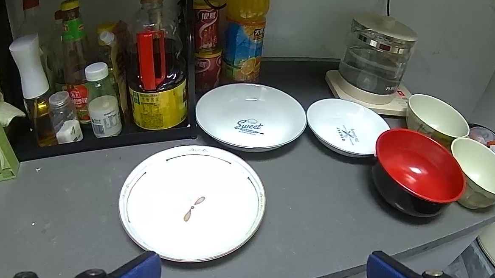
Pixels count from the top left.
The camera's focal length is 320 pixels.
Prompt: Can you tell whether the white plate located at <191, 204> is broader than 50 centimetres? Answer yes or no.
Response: no

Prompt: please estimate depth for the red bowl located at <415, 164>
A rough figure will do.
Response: 53 centimetres

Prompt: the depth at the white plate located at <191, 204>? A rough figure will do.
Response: 44 centimetres

